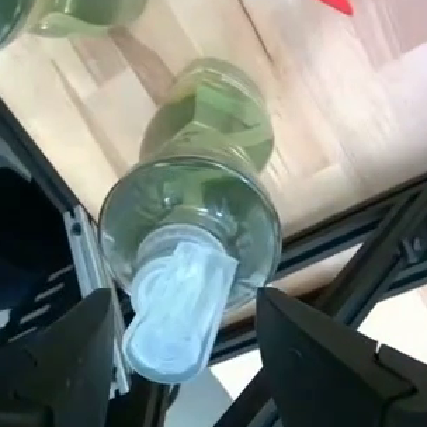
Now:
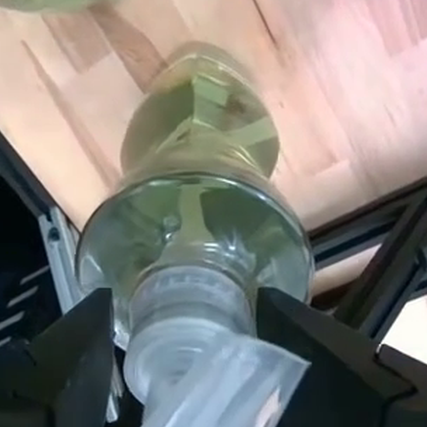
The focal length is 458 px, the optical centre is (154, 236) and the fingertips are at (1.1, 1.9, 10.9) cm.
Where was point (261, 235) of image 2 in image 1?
[244, 211]
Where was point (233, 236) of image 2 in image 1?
[222, 206]
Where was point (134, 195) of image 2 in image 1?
[141, 174]
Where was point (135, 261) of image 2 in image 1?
[140, 224]
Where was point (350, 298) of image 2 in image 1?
[333, 285]
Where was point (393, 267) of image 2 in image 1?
[374, 257]
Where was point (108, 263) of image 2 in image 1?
[119, 231]
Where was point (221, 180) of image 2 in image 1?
[213, 164]
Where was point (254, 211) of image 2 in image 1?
[239, 191]
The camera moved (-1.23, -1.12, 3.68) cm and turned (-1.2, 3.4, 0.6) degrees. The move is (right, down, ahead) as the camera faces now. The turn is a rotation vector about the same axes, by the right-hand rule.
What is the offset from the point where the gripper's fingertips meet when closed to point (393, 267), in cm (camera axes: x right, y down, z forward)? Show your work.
In image 1: (374, 257)
Lens distortion: small
Without the rotation = (374, 257) rotated by (1.2, -3.4, -0.6) degrees = (341, 245)
Parallax in x = 341 - 393 = -52 px
Pixels from centre = 341 - 154 = 187 px
Depth = (focal length · move right - pixels from centre · move ahead) / parallax = (458 · (-1.23) - 187 · 3.68) / (-52) = (-563.34 - 688.16) / (-52) = -1251.5 / (-52) = 24.1 cm
Right of the camera = (x - centre x) · depth / focal length = (393 - 154) · 24.1 / 458 = 12.6 cm
Down from the camera = (y - centre y) · depth / focal length = (267 - 236) · 24.1 / 458 = 1.6 cm
From the fingertips = (right, down, depth) - fingertips = (12.6, 1.6, 24.1) - (1.1, 1.9, 10.9) = (11.5, -0.3, 13.2) cm
Between the fingers? no
